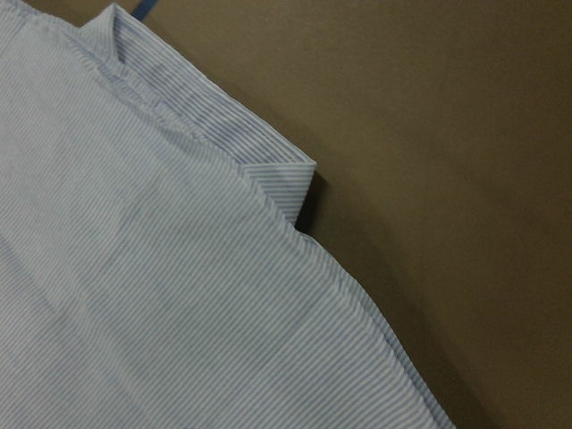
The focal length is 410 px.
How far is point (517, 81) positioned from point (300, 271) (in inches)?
4.88

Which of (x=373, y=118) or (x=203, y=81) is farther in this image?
(x=203, y=81)

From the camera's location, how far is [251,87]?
0.215 m

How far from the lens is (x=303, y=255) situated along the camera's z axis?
185 mm

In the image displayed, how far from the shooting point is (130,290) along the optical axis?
217 mm

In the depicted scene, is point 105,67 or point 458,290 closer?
point 458,290

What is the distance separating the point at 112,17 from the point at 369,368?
0.232 metres

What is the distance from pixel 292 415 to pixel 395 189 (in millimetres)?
112

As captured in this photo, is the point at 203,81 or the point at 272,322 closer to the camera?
the point at 272,322

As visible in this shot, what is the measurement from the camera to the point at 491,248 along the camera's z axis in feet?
0.580

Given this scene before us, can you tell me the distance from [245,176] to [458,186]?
0.314 ft

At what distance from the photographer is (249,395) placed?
0.193 m

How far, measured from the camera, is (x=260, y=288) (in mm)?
193

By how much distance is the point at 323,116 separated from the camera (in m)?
0.203

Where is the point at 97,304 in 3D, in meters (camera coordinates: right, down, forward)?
(-0.103, 0.050, 0.225)

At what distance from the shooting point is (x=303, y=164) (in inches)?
7.58

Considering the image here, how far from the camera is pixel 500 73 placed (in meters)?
0.179

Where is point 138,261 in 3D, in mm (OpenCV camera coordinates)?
(-77, 25, 216)

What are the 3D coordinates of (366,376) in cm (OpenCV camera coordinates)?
(3.4, 6.9, 17.5)

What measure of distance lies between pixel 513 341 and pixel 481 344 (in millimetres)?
13

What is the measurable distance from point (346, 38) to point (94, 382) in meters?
0.226
